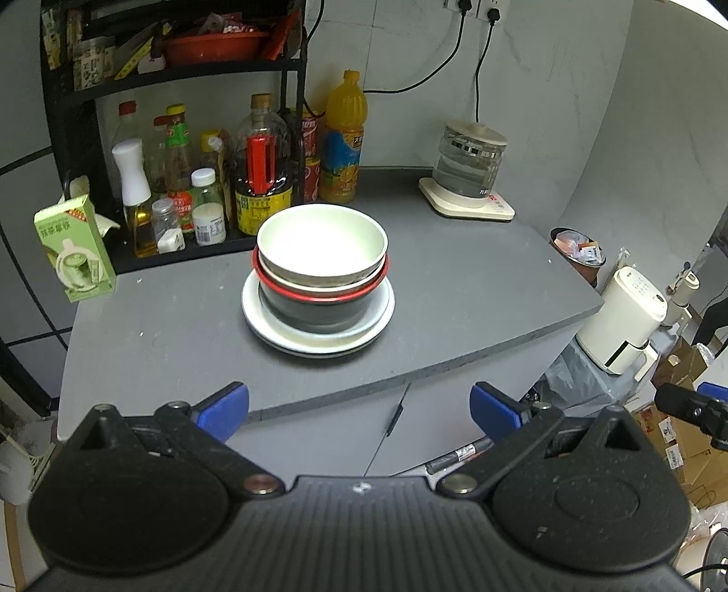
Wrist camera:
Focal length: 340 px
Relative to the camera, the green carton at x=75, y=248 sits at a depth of 37 cm.
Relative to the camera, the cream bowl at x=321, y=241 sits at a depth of 42 cm.
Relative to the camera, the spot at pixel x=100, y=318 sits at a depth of 41 cm.
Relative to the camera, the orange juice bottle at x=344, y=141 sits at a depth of 60 cm.
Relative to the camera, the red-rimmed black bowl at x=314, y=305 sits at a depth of 38 cm.
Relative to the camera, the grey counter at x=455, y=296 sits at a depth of 54 cm.
